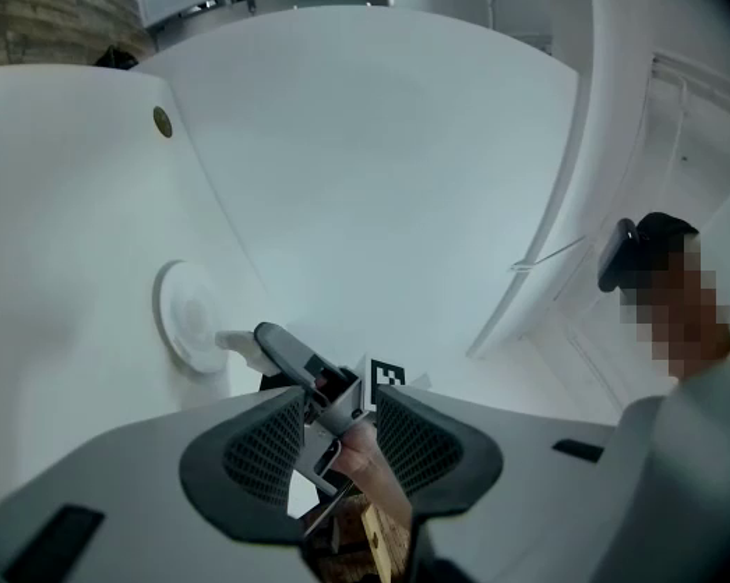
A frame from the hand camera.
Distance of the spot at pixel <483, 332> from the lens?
1.819 m.
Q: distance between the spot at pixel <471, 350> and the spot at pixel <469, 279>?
1.316 m.
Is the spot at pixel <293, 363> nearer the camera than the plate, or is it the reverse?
The spot at pixel <293, 363>.
